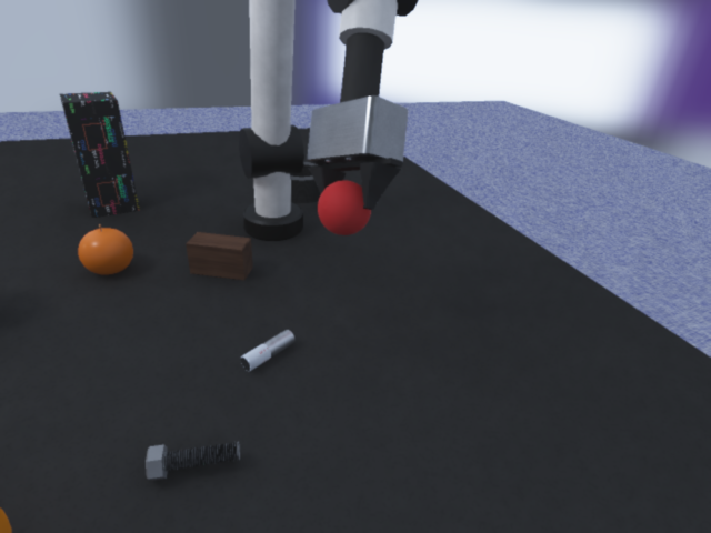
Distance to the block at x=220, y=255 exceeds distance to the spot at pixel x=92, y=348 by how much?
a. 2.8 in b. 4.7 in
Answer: b.
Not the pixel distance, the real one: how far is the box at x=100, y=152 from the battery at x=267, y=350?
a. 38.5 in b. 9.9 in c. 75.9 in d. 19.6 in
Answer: d.
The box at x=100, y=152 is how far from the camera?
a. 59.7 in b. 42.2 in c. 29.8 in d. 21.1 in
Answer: c.
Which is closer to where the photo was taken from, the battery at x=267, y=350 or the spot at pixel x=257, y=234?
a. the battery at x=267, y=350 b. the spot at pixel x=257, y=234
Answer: a.
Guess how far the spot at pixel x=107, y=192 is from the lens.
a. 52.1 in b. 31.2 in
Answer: b.
